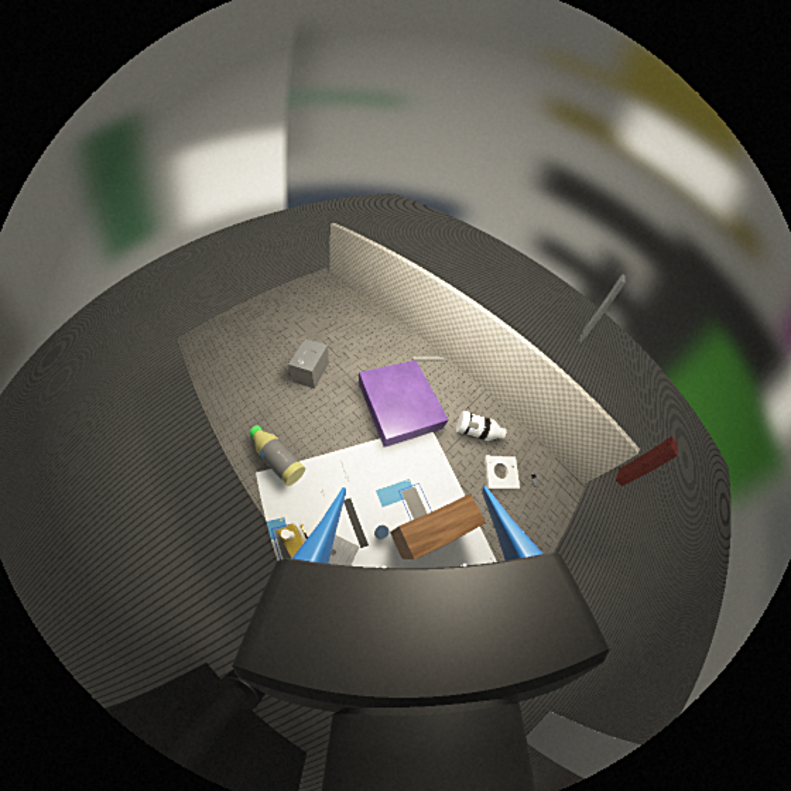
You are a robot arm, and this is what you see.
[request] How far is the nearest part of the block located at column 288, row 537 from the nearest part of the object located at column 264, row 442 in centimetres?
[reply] 8 centimeters
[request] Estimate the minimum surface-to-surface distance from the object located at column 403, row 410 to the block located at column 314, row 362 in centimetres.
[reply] 10 centimeters
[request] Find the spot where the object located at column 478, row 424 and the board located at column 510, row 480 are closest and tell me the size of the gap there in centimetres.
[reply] 4 centimeters
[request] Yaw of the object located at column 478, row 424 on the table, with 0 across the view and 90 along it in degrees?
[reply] 15 deg
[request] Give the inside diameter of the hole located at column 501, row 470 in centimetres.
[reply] 4 centimeters
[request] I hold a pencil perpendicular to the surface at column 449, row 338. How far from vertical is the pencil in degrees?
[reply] 90 deg
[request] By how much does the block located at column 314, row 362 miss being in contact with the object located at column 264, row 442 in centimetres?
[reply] 16 centimeters
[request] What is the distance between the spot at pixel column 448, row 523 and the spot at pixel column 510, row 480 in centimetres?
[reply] 26 centimeters
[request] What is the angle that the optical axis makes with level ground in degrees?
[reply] 55 deg
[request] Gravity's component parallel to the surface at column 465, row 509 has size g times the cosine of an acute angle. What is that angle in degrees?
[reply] 90 deg
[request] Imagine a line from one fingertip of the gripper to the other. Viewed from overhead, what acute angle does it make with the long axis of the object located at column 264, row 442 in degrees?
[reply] 38 deg
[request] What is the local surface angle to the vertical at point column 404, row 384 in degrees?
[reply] 90 deg
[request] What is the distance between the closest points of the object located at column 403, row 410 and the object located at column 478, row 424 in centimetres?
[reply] 3 centimeters
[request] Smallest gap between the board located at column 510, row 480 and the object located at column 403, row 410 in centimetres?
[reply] 13 centimeters
